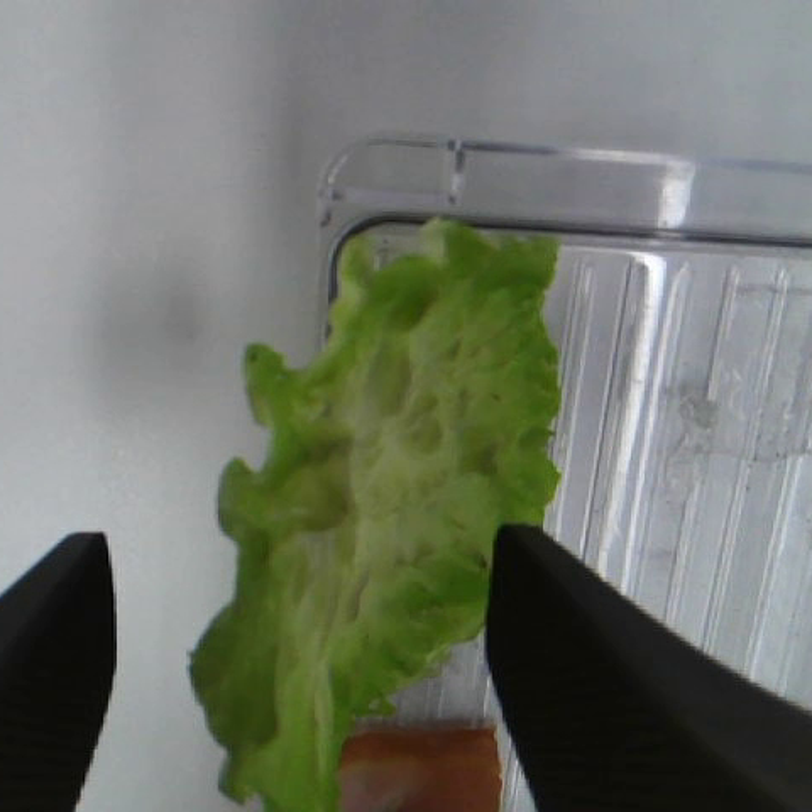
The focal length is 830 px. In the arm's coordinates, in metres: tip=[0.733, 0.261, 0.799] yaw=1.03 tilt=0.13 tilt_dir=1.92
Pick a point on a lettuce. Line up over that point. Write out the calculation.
Lettuce: at (411, 432)
Going straight down, the gripper lands at: (297, 588)
Offset right in the picture: about 0.024 m
Offset up in the picture: about 0.010 m
Picture right, in the arm's axes = (cos(yaw), sin(yaw)) = (cos(1.03), sin(1.03)) = (0.515, 0.857)
Picture up, in the arm's axes = (-sin(yaw), cos(yaw)) = (-0.857, 0.515)
Move = offset right * picture right + offset up * picture up = 0.024 * (0.515, 0.857) + 0.010 * (-0.857, 0.515) = (0.004, 0.026) m
New position = tip + move = (0.733, 0.261) + (0.004, 0.026) = (0.737, 0.287) m
Length of the move = sqrt(0.004^2 + 0.026^2) = 0.026 m
Lined up before the move (within 0.02 m)? 0.026 >= 0.02, so no
